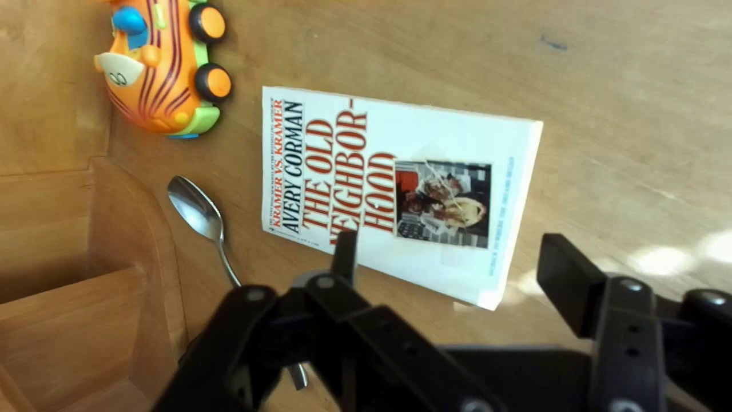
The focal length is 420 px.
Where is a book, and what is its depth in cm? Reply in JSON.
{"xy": [434, 138], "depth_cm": 23.5}
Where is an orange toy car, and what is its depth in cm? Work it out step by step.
Location: (163, 68)
Edge pixels: (95, 69), (225, 69)
Apparent span = 225 - 95 = 130 px
Physical span: about 9.6 cm
Depth = focal length * physical span / apparent span = 420 * 9.6 / 130 = 31.0 cm
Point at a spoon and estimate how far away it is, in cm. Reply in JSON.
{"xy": [197, 209], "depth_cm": 35.9}
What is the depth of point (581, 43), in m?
0.206
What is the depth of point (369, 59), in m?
0.268
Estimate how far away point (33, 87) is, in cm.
36.5
